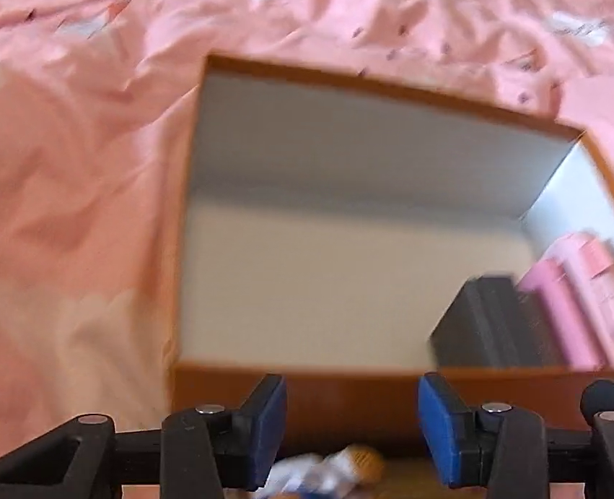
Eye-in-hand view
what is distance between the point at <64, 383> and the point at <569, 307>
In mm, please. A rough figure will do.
It comes to 311 mm.
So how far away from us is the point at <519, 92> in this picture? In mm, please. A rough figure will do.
It's 552 mm away.
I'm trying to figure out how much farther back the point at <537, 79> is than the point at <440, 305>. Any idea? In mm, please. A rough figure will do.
Around 185 mm deeper.
